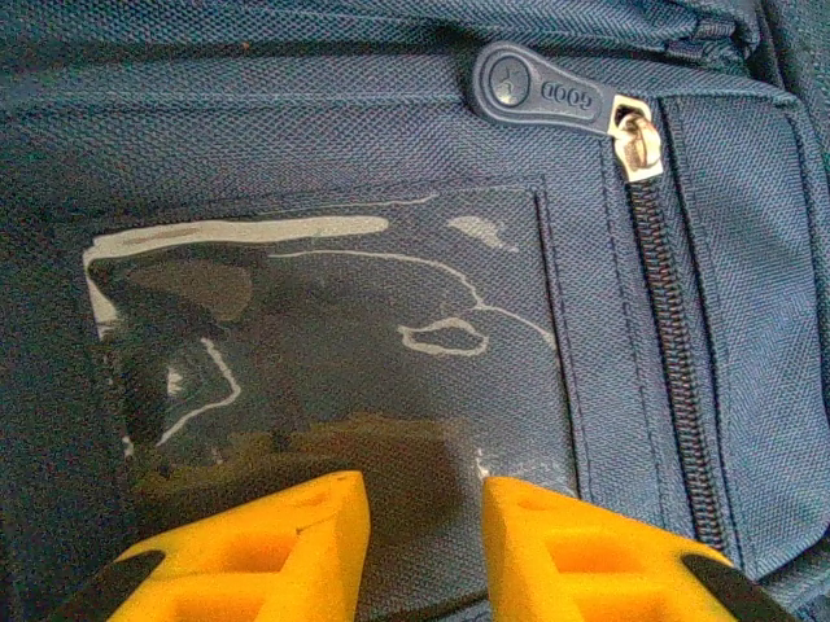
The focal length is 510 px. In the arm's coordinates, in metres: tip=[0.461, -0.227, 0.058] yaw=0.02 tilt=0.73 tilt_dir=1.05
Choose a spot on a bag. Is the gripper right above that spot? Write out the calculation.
Bag: pixel (289, 264)
Spot straight below the gripper: (384, 484)
Error right in the picture ≈ -0.022 m
Error up in the picture ≈ 0.045 m
Picture right, in the arm's axes = (cos(yaw), sin(yaw)) = (cos(0.02), sin(0.02)) = (1.000, 0.020)
Picture up, in the arm's axes = (-sin(yaw), cos(yaw)) = (-0.020, 1.000)
Move = error right × picture right + error up × picture up = -0.022 × (1.000, 0.020) + 0.045 × (-0.020, 1.000) = (-0.023, 0.045) m
Target = tip + move = (0.461, -0.227) + (-0.023, 0.045) = (0.438, -0.182) m
Length of the move = √((-0.023)² + 0.045²) = 0.051 m
Lined up (within 0.02 m)? 0.051 ≥ 0.02, so no
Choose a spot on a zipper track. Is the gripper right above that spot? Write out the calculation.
Zipper track: pixel (650, 220)
Spot straight below the gripper: (384, 484)
Error right in the picture ≈ 0.066 m
Error up in the picture ≈ 0.064 m
Picture right, in the arm's axes = (cos(yaw), sin(yaw)) = (cos(0.02), sin(0.02)) = (1.000, 0.020)
Picture up, in the arm's axes = (-sin(yaw), cos(yaw)) = (-0.020, 1.000)
Move = error right × picture right + error up × picture up = 0.066 × (1.000, 0.020) + 0.064 × (-0.020, 1.000) = (0.065, 0.065) m
Target = tip + move = (0.461, -0.227) + (0.065, 0.065) = (0.526, -0.162) m
Length of the move = √(0.065² + 0.065²) = 0.092 m
Lined up (within 0.02 m)? 0.092 ≥ 0.02, so no
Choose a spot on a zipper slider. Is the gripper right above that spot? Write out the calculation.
Zipper slider: pixel (520, 90)
Spot straight below the gripper: (384, 484)
Error right in the picture ≈ 0.024 m
Error up in the picture ≈ 0.087 m
Picture right, in the arm's axes = (cos(yaw), sin(yaw)) = (cos(0.02), sin(0.02)) = (1.000, 0.020)
Picture up, in the arm's axes = (-sin(yaw), cos(yaw)) = (-0.020, 1.000)
Move = error right × picture right + error up × picture up = 0.024 × (1.000, 0.020) + 0.087 × (-0.020, 1.000) = (0.022, 0.087) m
Target = tip + move = (0.461, -0.227) + (0.022, 0.087) = (0.483, -0.140) m
Length of the move = √(0.022² + 0.087²) = 0.090 m
Lined up (within 0.02 m)? 0.090 ≥ 0.02, so no
